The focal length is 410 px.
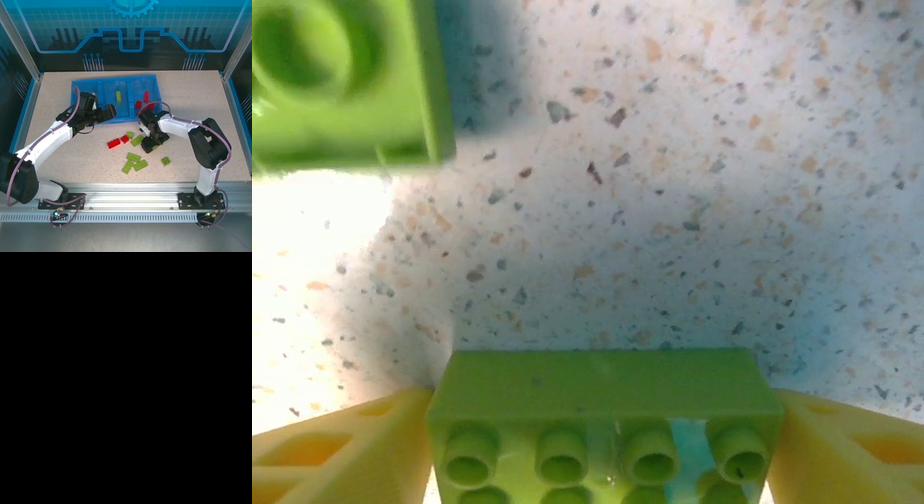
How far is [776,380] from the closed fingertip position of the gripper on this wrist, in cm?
4.2

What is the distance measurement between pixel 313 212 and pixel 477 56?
0.04 metres

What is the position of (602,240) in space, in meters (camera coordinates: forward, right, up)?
(0.078, 0.003, 0.003)

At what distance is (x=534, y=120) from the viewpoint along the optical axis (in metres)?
0.07

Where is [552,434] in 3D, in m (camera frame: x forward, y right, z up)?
(0.072, -0.006, -0.031)

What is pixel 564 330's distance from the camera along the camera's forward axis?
86mm

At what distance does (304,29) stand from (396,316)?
0.05m

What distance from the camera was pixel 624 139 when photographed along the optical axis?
70 mm

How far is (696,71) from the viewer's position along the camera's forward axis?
66mm

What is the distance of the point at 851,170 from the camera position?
0.07 meters

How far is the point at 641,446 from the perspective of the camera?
0.07 m

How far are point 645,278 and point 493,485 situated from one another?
0.161ft

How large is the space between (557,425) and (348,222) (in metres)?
0.05

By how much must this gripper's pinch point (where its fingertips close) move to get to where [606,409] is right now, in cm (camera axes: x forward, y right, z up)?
(-2.0, 0.2, 0.7)

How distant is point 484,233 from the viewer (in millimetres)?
77

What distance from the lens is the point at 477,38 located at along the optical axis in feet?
0.21

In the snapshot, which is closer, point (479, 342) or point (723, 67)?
point (723, 67)

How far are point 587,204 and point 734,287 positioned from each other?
3.5 centimetres

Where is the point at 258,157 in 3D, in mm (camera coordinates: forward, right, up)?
(59, -48, 14)

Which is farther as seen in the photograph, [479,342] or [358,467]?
[479,342]

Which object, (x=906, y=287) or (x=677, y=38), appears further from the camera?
(x=906, y=287)

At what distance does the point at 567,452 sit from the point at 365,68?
2.60 inches

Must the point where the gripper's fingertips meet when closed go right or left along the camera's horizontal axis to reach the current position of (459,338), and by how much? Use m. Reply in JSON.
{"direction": "left", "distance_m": 0.029}

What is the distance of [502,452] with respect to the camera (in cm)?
7.4
